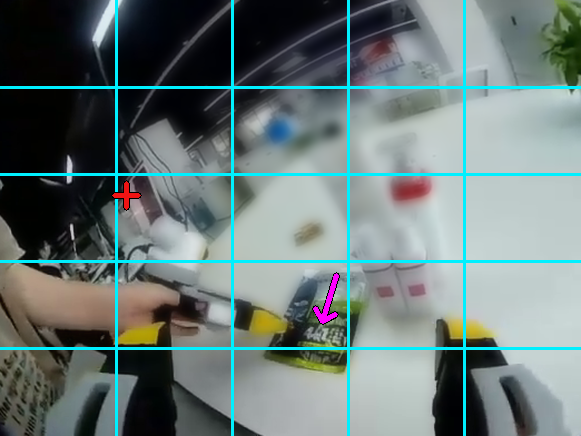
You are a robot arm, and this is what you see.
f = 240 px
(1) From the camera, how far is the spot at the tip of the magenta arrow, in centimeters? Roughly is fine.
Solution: Maybe 27 cm.
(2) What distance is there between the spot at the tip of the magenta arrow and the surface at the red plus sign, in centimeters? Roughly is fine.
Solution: They're about 93 cm apart.
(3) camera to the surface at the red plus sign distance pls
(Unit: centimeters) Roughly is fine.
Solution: 81 cm or so.
